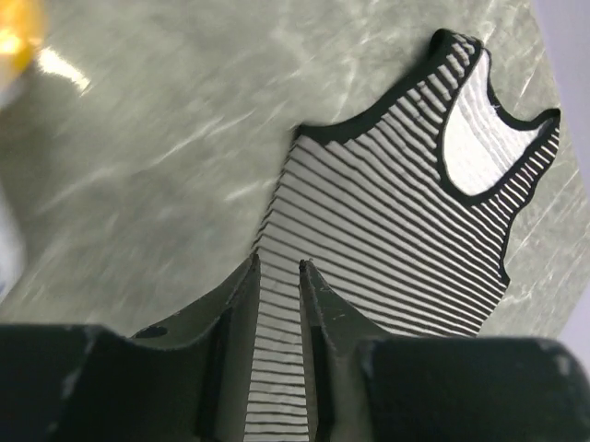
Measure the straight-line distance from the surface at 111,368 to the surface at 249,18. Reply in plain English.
The estimated distance from the surface at 249,18 to the surface at 111,368 is 9 in.
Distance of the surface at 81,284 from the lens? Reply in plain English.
Judging by eye, the surface at 81,284 is 8 in from the camera.
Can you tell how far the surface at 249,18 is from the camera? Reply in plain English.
Seen from the camera, the surface at 249,18 lies at a depth of 8 in.
